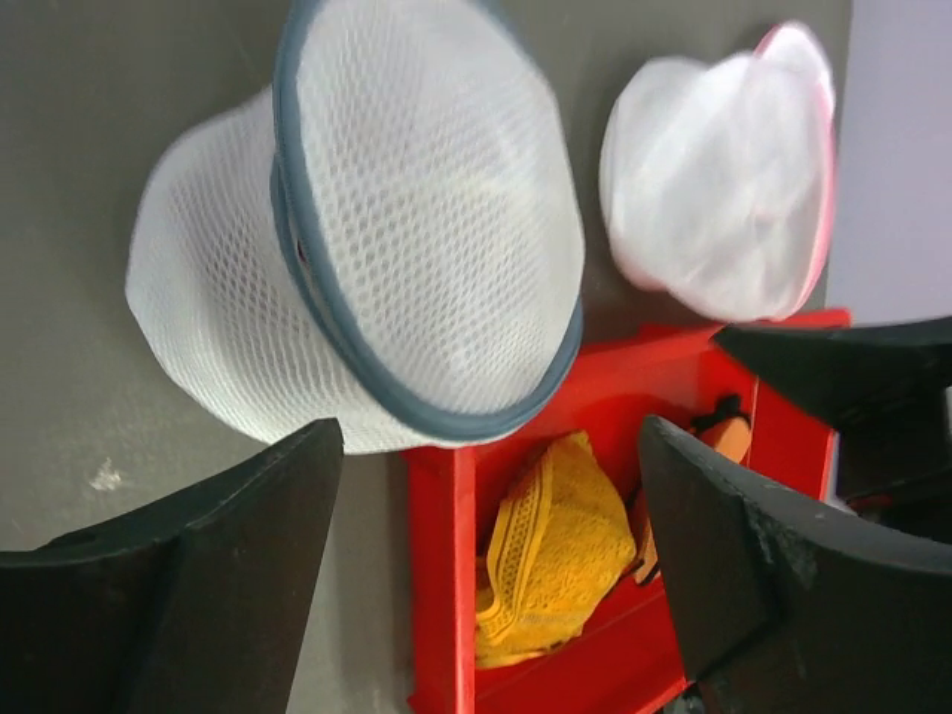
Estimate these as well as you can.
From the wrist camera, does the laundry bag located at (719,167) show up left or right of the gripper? right
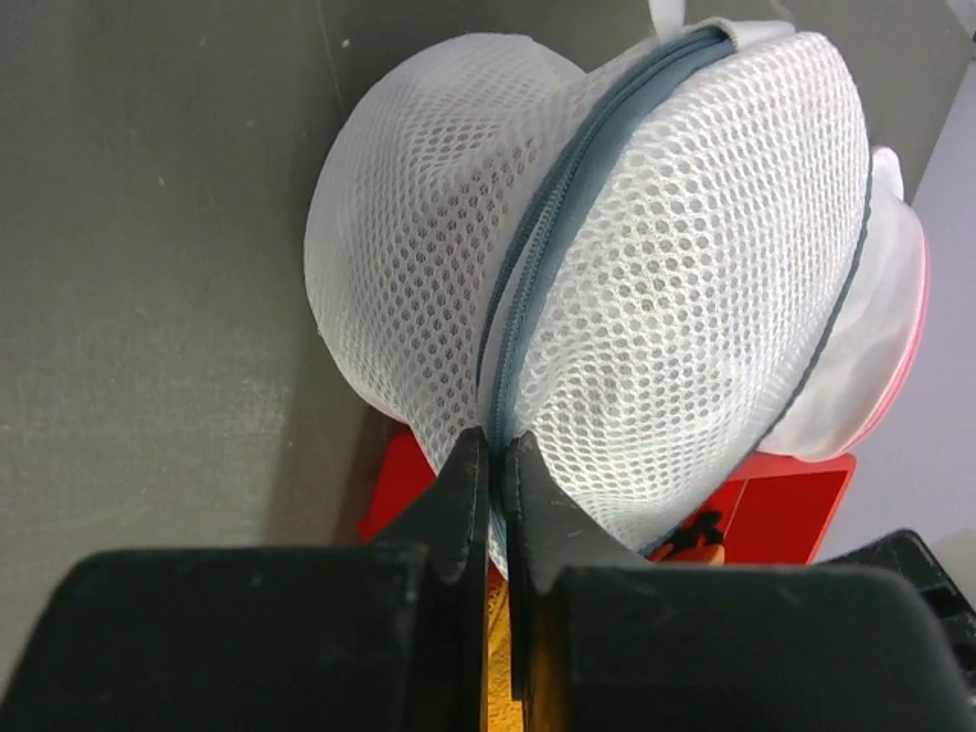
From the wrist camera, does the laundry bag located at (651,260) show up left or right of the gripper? right
